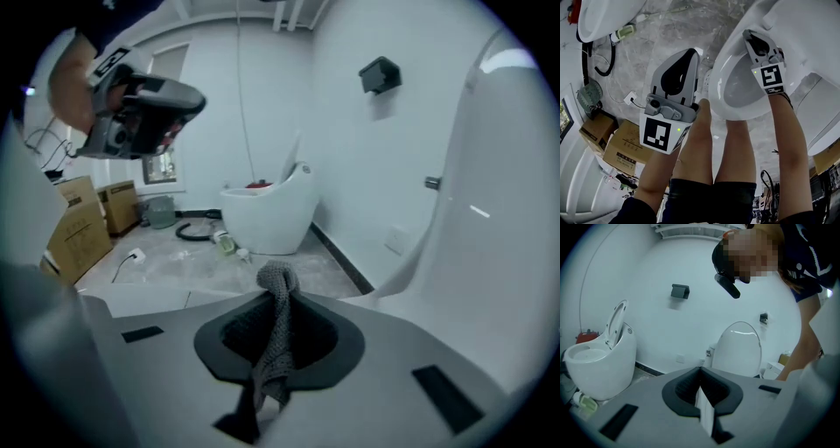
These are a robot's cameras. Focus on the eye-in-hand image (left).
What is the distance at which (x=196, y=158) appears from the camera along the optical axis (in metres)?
1.373

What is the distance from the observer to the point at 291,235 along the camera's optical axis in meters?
0.871

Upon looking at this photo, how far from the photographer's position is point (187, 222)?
1.389 m

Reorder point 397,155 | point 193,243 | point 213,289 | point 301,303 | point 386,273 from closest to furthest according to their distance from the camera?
point 301,303 → point 397,155 → point 386,273 → point 213,289 → point 193,243

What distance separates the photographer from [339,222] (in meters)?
0.899

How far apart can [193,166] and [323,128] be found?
1.559 meters

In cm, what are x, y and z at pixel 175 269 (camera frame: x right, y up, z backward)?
(-70.6, -29.0, -70.2)

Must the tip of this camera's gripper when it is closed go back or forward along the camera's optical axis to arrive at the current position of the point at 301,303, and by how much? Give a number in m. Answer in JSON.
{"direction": "back", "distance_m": 0.022}

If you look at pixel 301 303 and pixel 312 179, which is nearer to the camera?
pixel 301 303

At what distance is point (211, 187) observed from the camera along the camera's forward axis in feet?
4.967

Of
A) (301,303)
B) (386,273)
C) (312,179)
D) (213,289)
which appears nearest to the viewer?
(301,303)

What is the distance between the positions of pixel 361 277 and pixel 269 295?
734mm

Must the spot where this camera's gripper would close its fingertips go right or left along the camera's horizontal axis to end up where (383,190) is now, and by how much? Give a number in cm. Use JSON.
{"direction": "right", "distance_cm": 47.1}

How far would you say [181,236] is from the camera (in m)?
1.059

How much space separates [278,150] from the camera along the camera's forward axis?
4.791ft

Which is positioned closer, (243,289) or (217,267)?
(243,289)

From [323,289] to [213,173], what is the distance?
166.0 centimetres

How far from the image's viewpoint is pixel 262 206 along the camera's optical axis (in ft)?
2.492

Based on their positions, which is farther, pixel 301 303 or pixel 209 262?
pixel 209 262

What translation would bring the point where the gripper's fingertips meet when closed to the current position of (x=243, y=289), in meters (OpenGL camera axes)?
(-0.202, -0.285, -0.533)

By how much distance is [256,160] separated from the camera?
4.844 feet

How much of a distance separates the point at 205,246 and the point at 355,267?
1.099 metres

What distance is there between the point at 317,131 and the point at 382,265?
1.373 metres

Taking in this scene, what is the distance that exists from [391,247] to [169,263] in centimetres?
129.3

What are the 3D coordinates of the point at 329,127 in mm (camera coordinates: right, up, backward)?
(399, 848, -970)

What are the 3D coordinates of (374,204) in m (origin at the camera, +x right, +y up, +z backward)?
(0.453, 0.101, -0.580)

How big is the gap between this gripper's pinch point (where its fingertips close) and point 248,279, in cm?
68.1
